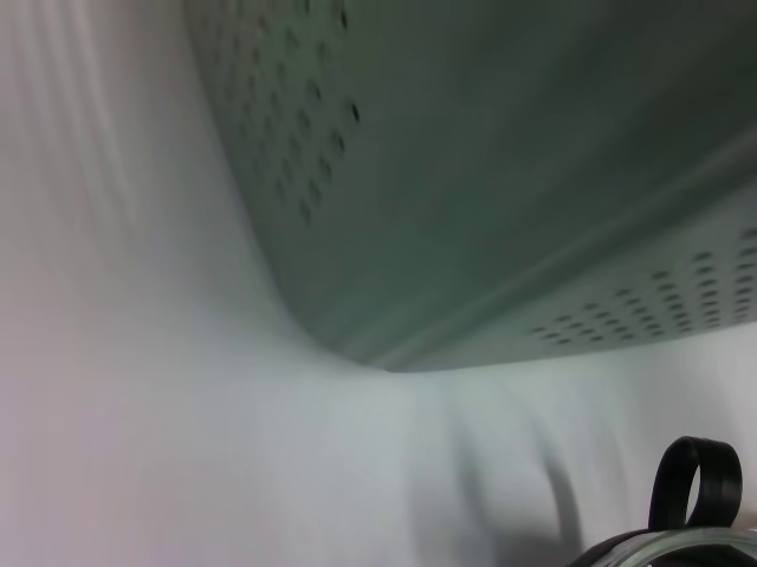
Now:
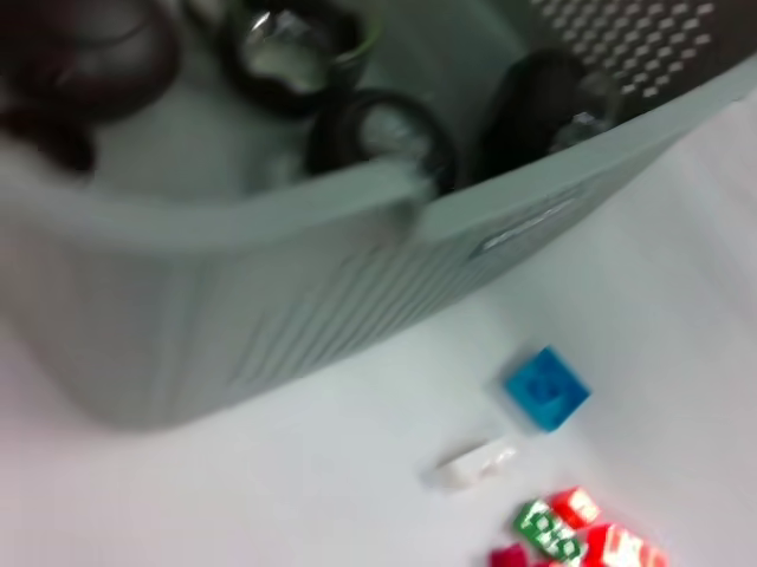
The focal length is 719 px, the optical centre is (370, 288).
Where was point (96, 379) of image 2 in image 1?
[379, 267]
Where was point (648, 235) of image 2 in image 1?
out of view
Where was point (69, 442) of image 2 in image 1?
[263, 346]
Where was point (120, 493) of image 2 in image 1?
[311, 434]
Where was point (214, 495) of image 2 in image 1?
[426, 476]
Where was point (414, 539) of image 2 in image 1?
out of view
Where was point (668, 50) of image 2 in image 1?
out of view
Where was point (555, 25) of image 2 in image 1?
out of view
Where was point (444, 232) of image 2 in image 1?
out of view
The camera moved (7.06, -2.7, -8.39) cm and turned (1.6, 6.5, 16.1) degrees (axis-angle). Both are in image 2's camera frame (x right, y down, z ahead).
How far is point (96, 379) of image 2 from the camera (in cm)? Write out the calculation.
Same point in image 1: (379, 267)
Lens distortion: small
With the camera's turn undone = (379, 267) rotated by (-1.6, -6.5, -16.1) degrees = (295, 297)
Shift in x = 295 - 96 = 199 px
Pixels from centre = 295 - 370 = -75 px
Depth = (focal length · move right - pixels from centre · move ahead) / shift = (719 · 7.06 - (-75) · (-8.39)) / 199 = (5076.14 - 629.25) / 199 = 4446.89 / 199 = 22.3 cm
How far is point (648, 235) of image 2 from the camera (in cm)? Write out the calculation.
Same point in image 1: out of view, so can't triangulate
Estimated depth ≈ 43.5 cm
